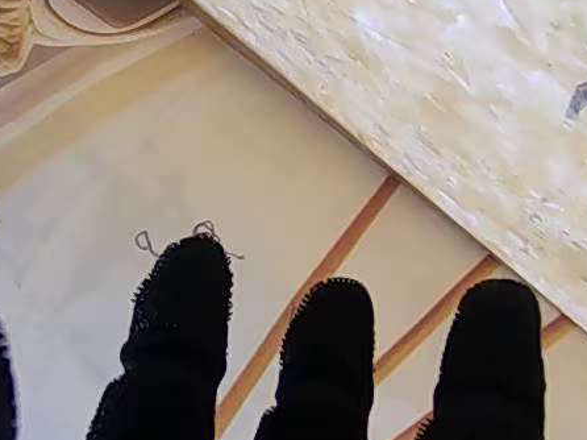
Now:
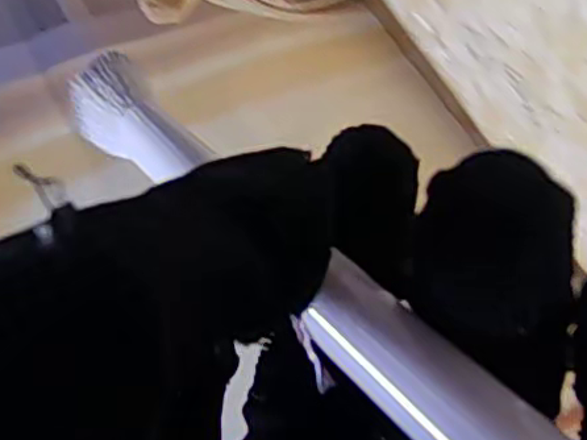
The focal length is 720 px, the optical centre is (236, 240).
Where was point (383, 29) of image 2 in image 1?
[206, 28]
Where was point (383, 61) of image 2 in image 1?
[214, 55]
